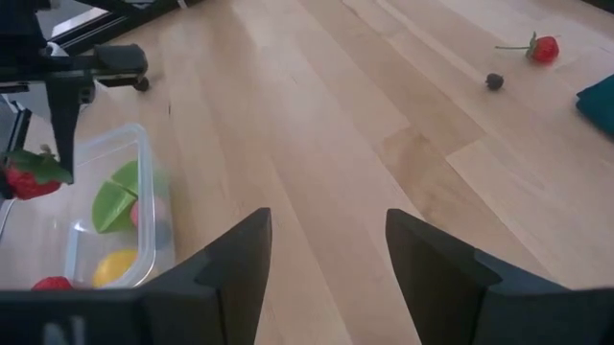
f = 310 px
In the camera's frame, moving the red berry at (59,281) to where the yellow lemon at (116,264) is takes 6.8 cm to the right, 2.4 cm up and 2.5 cm back.
The tiny dark berry at (493,80) is offset from the red berry at (59,281), in the camera's directions, by 40.7 cm to the right, 18.9 cm up and 2.0 cm forward.
